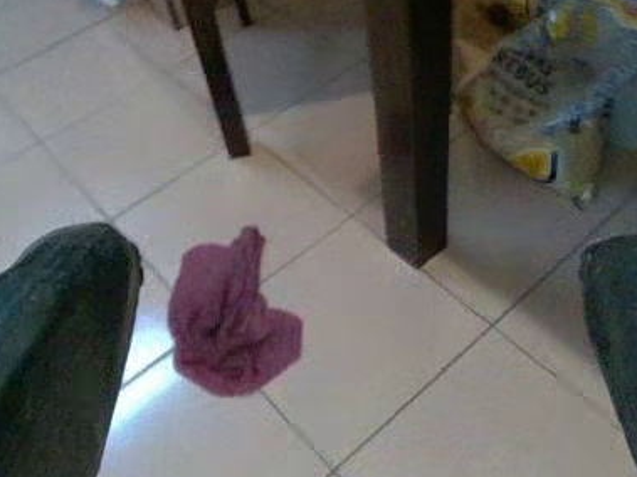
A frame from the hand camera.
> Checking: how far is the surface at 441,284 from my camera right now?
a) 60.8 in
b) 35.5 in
b) 35.5 in
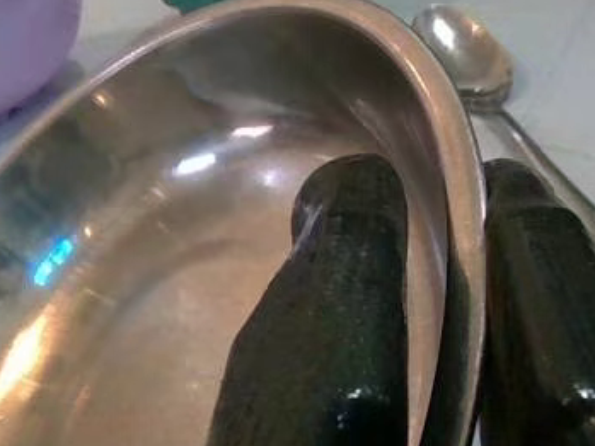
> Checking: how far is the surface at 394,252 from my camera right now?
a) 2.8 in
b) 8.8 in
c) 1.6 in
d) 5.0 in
a) 2.8 in
